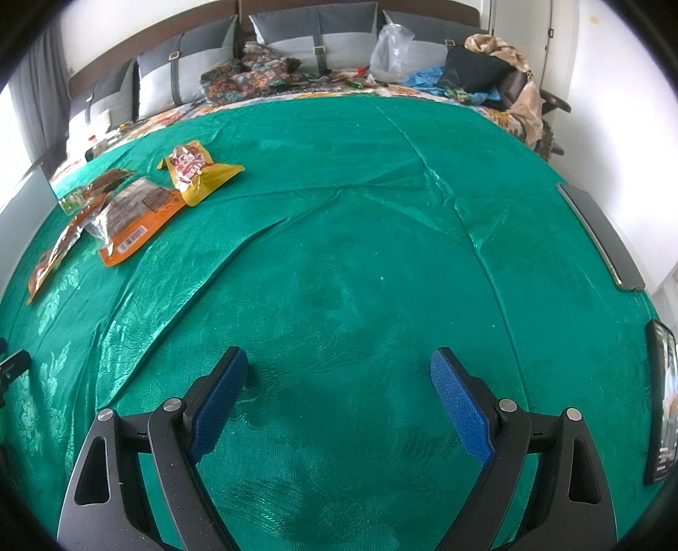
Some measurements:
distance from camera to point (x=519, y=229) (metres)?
0.167
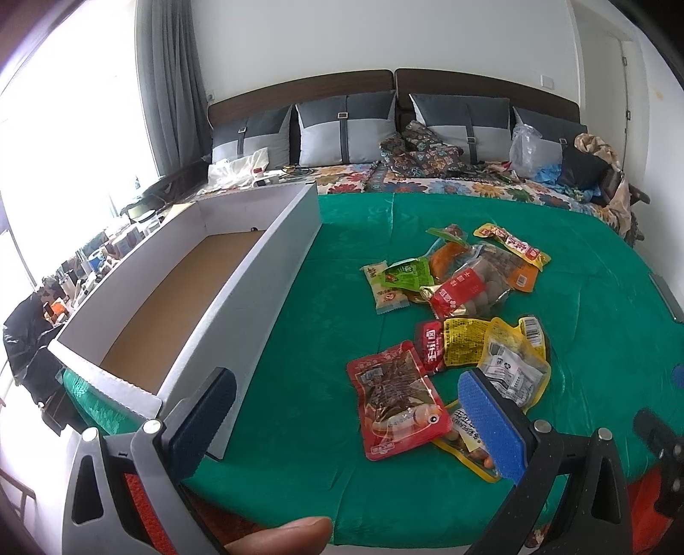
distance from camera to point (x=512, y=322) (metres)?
0.282
